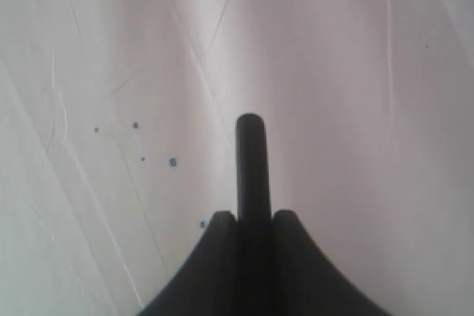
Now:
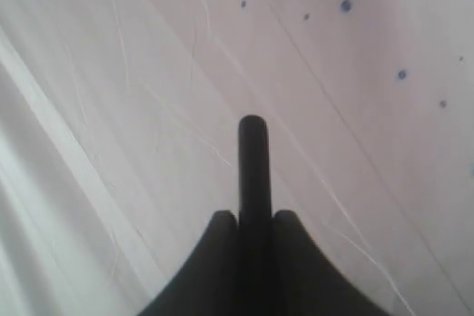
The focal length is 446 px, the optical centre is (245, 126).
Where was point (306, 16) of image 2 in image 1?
[142, 158]
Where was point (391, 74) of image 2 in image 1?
[195, 223]
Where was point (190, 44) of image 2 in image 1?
[45, 142]
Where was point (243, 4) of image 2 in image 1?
[96, 129]
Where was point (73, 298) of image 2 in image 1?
out of view
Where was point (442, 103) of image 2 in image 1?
hidden
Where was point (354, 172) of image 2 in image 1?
[157, 285]
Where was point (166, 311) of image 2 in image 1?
on the gripper
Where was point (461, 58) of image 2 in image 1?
hidden
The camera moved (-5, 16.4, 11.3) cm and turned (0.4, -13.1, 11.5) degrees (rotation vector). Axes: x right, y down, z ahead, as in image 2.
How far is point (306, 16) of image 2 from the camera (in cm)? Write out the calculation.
Match in image 1: (142, 158)
Lens distortion: small
Without the rotation = (142, 158) rotated by (-0.4, 13.1, -11.5) degrees = (254, 170)
Parallax in y = 170 − 16 = 154 px
Pixels from centre = 170 − 126 = 44 px
Depth = (focal length × move down − pixels from centre × move ahead) / parallax = (446 × 16.4 − 44 × 11.3) / 154 = (7314.4 − 497.2) / 154 = 6817.2 / 154 = 44.3 cm
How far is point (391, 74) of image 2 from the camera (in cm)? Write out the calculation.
Match in image 1: (195, 223)
Lens distortion: small
Without the rotation = (195, 223) rotated by (-0.4, 13.1, -11.5) degrees = (318, 225)
Parallax in y = 225 − 74 = 151 px
Pixels from centre = 225 − 126 = 99 px
Depth = (focal length × move down − pixels from centre × move ahead) / parallax = (446 × 16.4 − 99 × 11.3) / 151 = (7314.4 − 1118.7) / 151 = 6195.7 / 151 = 41.0 cm
